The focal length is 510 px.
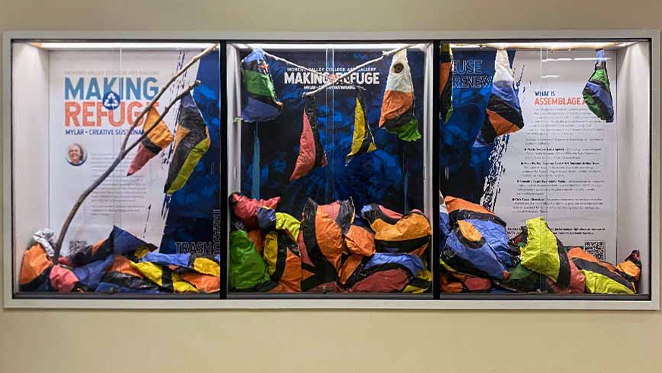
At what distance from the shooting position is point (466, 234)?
9.54ft

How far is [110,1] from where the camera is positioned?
2.88 metres

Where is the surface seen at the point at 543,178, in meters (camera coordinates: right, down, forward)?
(1.27, -0.05, 3.03)

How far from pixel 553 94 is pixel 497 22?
57 cm

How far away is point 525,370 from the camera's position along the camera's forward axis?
2852 mm

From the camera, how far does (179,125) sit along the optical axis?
9.98 feet

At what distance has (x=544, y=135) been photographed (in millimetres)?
3030

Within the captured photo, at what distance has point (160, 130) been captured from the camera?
303 centimetres

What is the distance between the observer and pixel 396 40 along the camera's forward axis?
2.87 meters

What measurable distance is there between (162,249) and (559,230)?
239 centimetres

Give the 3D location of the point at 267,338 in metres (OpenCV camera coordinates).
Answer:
(-0.36, 0.86, 2.86)

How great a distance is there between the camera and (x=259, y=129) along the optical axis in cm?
311

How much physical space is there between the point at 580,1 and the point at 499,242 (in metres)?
1.44

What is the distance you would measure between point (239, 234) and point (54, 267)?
3.60 feet

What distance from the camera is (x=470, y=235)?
2.91 metres

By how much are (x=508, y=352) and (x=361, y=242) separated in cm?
102

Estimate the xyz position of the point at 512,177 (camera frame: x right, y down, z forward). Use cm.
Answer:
(110, -5, 309)

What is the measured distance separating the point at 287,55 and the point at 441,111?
3.22 feet
